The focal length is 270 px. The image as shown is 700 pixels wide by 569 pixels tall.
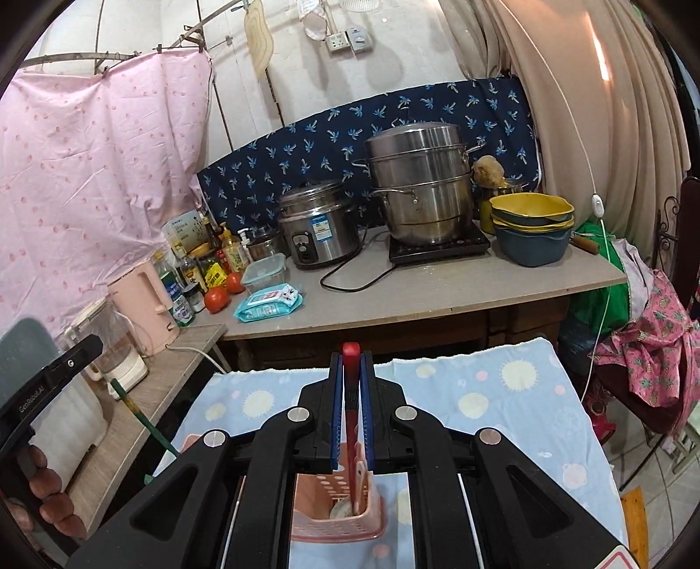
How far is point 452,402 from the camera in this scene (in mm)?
358

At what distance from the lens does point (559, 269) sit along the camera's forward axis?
1.722 ft

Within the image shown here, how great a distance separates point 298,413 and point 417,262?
2.297 feet

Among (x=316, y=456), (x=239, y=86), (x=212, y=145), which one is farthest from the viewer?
(x=212, y=145)

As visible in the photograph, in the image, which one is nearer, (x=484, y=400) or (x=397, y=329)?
(x=484, y=400)

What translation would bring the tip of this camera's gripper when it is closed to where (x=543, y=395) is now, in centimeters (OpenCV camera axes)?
(28.3, 11.4, 17.9)

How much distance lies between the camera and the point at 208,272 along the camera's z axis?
0.948 metres

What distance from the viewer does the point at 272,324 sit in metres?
0.654

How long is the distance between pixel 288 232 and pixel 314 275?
16.5 cm

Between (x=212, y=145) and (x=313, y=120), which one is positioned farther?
(x=212, y=145)

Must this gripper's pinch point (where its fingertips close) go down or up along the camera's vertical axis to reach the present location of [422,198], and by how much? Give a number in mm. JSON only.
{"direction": "up", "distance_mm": 277}

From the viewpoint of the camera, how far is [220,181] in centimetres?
106.8

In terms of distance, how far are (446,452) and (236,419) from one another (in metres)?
0.461

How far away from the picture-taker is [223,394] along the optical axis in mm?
476

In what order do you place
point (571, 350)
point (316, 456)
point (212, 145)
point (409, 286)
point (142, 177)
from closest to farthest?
point (316, 456)
point (409, 286)
point (571, 350)
point (142, 177)
point (212, 145)

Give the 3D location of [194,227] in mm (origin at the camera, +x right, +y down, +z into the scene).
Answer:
(-717, -302, 1059)

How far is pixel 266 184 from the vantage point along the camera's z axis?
3.463 feet

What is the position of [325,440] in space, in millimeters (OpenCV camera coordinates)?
(-7, 40, 67)

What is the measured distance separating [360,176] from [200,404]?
926 mm

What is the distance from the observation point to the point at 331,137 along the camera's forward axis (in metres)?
0.907

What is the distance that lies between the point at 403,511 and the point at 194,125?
4.776ft

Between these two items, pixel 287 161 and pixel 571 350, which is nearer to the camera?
pixel 571 350

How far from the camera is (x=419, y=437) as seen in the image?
2.39 inches

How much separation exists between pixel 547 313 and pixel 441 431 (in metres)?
0.763

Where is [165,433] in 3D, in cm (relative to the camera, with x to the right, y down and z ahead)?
(-38.8, 28.9, 40.9)

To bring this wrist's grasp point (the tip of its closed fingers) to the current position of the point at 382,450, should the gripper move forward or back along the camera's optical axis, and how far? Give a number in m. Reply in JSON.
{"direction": "back", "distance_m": 0.068}

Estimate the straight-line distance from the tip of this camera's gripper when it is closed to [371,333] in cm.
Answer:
54.3
